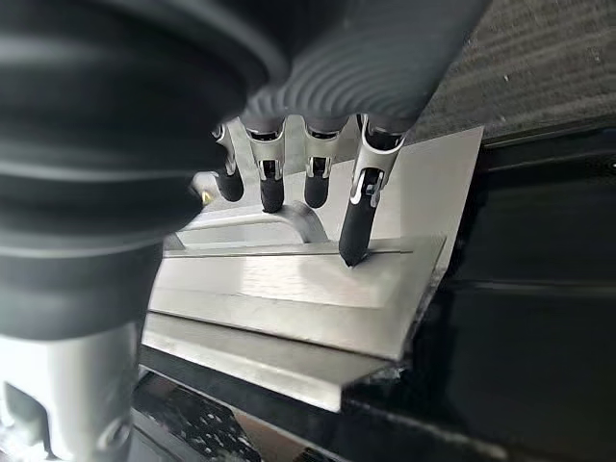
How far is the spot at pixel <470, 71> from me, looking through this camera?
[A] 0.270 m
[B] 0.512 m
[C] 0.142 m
[B]
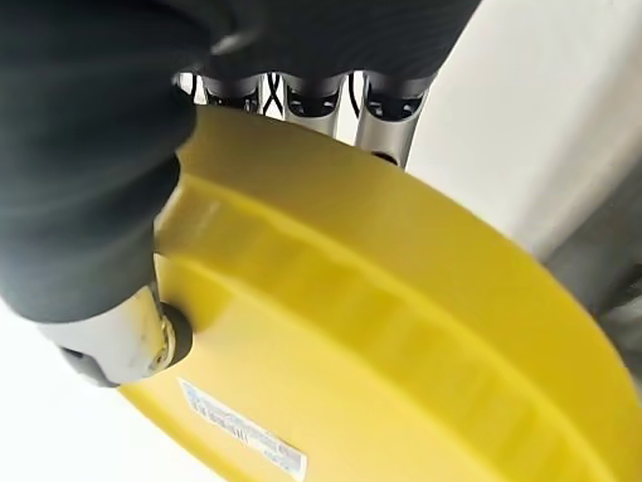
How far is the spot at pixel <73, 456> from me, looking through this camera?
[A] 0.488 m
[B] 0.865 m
[A]
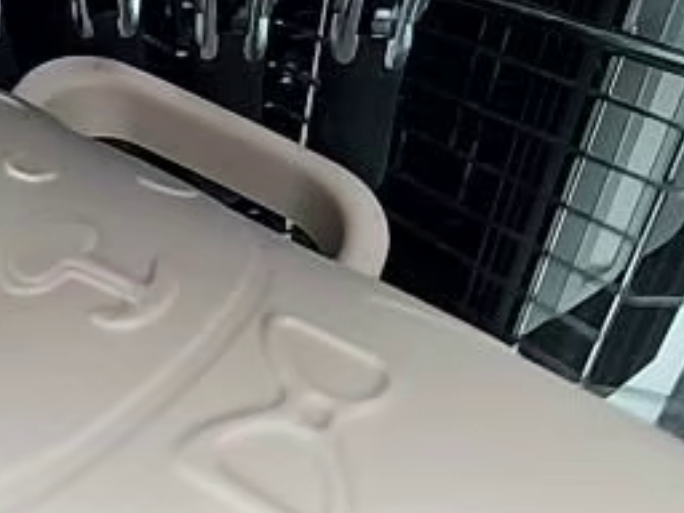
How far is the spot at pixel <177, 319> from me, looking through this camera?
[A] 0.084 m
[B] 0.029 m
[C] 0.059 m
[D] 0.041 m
[A]
